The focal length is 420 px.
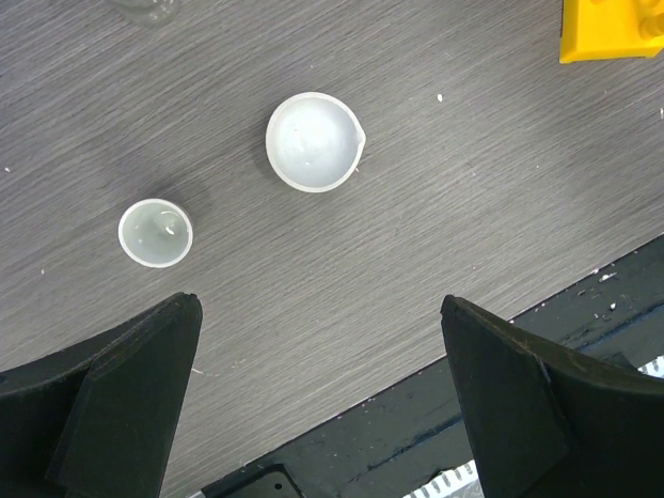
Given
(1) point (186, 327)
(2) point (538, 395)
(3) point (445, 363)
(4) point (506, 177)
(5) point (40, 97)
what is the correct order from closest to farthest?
(2) point (538, 395) < (1) point (186, 327) < (5) point (40, 97) < (4) point (506, 177) < (3) point (445, 363)

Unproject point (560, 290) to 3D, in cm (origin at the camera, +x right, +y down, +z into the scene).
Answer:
(19.5, 3.5, 35.5)

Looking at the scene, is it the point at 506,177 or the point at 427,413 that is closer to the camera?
the point at 506,177

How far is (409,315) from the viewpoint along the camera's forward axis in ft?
1.119

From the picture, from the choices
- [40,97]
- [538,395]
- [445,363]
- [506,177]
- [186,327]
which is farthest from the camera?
[445,363]

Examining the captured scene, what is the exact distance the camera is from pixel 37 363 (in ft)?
0.274

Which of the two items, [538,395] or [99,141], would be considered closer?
[538,395]

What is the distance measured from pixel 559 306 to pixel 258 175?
0.274 m

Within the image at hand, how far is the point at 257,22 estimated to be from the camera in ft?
0.924

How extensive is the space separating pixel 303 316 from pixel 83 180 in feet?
0.608

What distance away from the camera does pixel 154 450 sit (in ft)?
0.356

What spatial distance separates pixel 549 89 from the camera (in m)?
0.318

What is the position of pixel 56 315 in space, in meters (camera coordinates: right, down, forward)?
(-0.203, 0.049, 0.303)

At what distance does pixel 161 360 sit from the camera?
113 millimetres

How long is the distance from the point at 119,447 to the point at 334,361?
0.852 feet

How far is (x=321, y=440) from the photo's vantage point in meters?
0.353

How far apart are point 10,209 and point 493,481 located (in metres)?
0.330

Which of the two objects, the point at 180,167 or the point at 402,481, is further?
the point at 402,481

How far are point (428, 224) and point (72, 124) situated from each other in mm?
263

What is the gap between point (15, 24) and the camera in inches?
10.36

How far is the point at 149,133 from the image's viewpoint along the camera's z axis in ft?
0.941

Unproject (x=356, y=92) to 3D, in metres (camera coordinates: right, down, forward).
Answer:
(0.017, -0.112, 0.300)

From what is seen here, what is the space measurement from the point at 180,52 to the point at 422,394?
1.056ft
